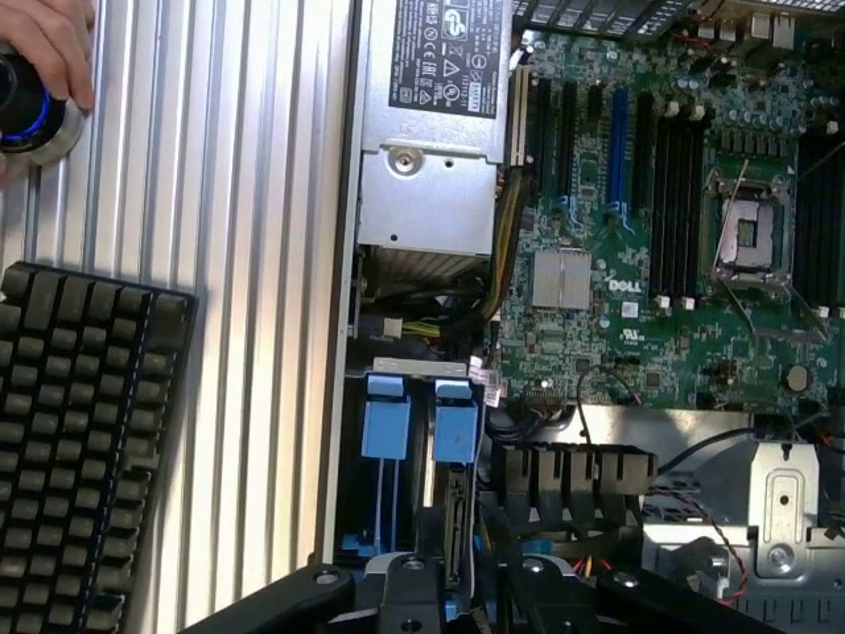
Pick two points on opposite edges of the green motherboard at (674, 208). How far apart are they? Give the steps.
Actual size: about 28.5 cm
Endpoints: (667, 407), (681, 42)
Size in the image = sqrt((681 - 667)^2 + (407 - 42)^2) = 365 px
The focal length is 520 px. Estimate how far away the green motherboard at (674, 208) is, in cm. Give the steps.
Distance = focal length * actual size / size in the image = 520 * 28.5 / 365 = 40.6 cm
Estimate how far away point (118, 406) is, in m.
0.343
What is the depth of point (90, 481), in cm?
34.3
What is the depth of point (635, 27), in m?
0.387
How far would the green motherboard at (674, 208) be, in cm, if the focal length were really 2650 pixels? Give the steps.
Distance = focal length * actual size / size in the image = 2650 * 28.5 / 365 = 206.9 cm
